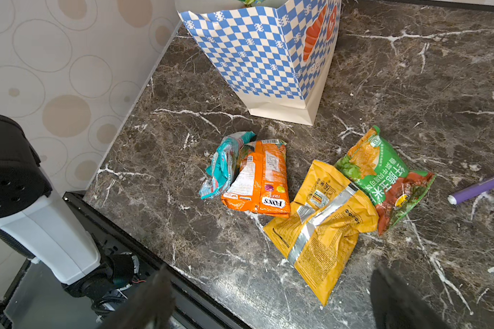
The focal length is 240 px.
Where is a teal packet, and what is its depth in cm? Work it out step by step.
Position in the image: (223, 160)
Opposite edges: (207, 197), (241, 131)
Apparent span = √((241 - 207)² + (197 - 131)²) = 74 px
True span ≈ 14.0 cm
Distance = focal length · true span / apparent span = 240 · 14.0 / 74 = 45.4 cm
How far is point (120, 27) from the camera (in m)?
0.665
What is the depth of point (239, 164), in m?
0.454
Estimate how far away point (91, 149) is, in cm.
69.0
